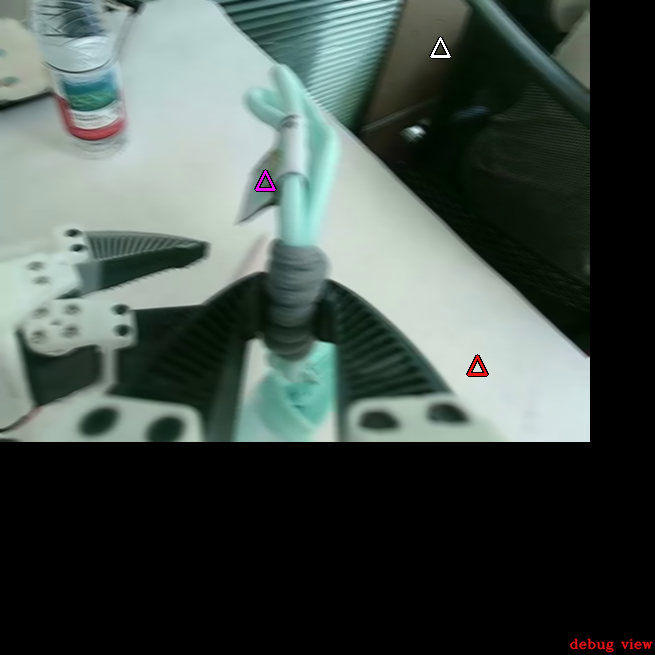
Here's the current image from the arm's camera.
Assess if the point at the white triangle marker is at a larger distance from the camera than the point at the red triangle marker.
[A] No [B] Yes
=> B
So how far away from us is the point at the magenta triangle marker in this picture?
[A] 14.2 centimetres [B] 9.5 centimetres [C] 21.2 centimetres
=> A
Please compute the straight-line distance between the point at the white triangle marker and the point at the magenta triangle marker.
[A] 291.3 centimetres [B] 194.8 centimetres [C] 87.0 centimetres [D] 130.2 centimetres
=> D
